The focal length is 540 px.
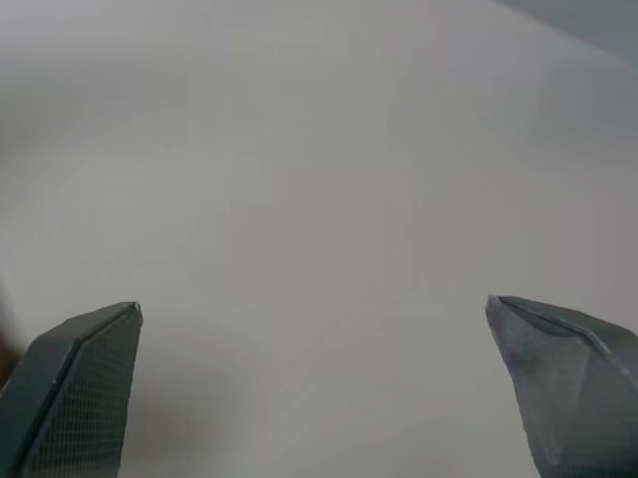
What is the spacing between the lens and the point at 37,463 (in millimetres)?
55

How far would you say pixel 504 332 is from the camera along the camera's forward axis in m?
0.10

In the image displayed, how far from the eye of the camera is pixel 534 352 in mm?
88

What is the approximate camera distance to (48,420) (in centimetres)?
5.8

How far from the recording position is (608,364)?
2.84 inches

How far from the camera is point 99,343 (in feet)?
0.25

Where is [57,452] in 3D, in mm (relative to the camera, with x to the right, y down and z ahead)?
(-31, 26, 60)

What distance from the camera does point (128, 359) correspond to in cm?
8.9

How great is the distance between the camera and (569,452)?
7.8 centimetres

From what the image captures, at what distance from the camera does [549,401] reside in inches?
3.28
